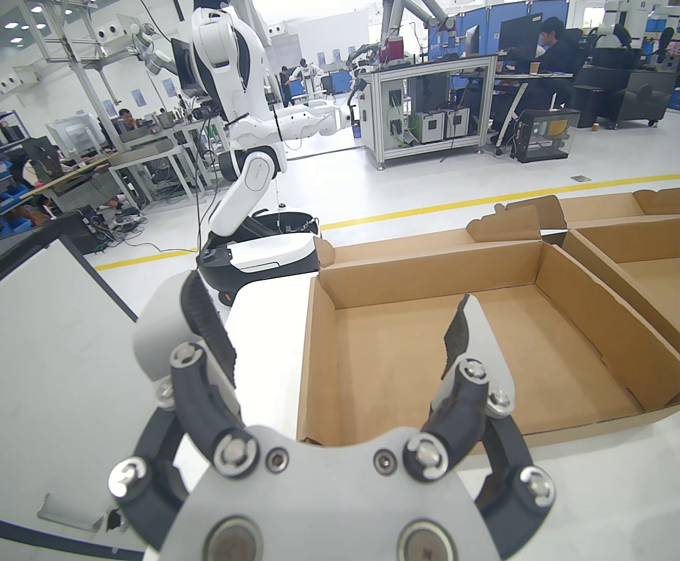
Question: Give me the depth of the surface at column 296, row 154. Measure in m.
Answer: 3.95 m from the camera.

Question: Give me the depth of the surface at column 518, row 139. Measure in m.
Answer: 2.47 m from the camera.

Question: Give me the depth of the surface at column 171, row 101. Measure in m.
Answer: 4.01 m from the camera.

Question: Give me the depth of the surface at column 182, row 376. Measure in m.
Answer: 0.07 m from the camera.

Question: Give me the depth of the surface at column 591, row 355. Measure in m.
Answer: 0.26 m from the camera.

